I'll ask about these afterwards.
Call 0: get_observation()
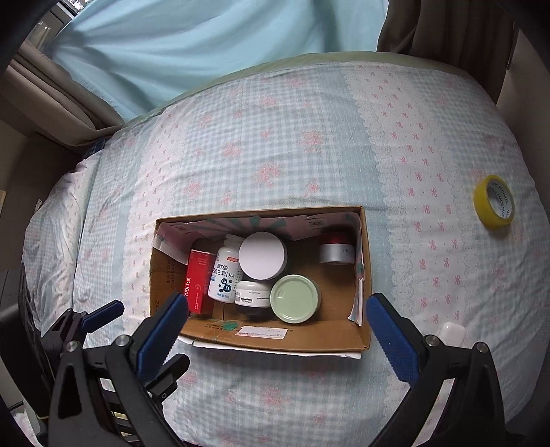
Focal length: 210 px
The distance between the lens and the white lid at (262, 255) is 29.2 cm.
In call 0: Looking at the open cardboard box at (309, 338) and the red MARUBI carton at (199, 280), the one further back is the red MARUBI carton.
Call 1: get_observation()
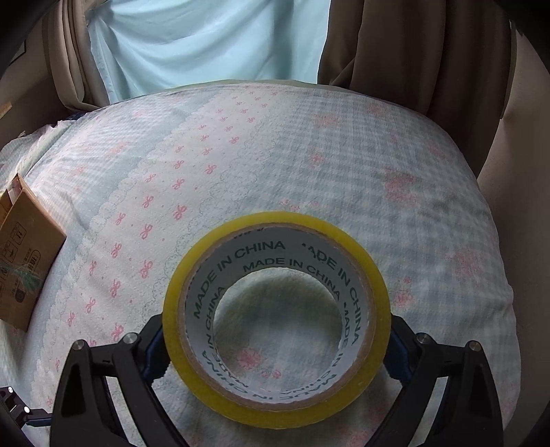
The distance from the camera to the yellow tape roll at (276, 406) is 5.9 cm.
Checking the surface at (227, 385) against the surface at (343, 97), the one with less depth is the surface at (227, 385).
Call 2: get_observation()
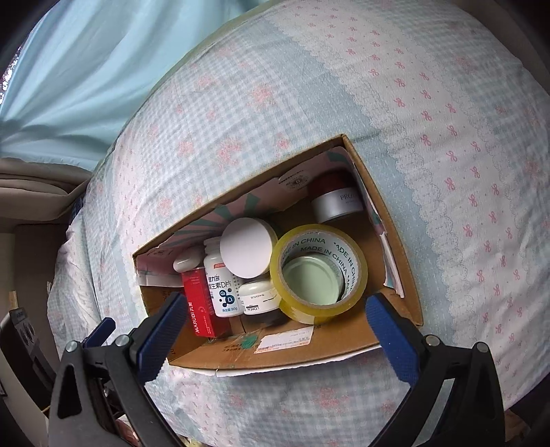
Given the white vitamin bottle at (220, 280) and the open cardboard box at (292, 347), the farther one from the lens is the white vitamin bottle.
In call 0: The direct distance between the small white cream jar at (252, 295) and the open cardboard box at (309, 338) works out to 9.8 cm.
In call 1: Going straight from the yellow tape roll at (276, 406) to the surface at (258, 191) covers 16.8 cm.
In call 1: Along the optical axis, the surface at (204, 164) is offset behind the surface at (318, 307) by 9.0 cm.
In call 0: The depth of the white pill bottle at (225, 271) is 30.8 cm.
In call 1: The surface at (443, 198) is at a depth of 18.0 cm.
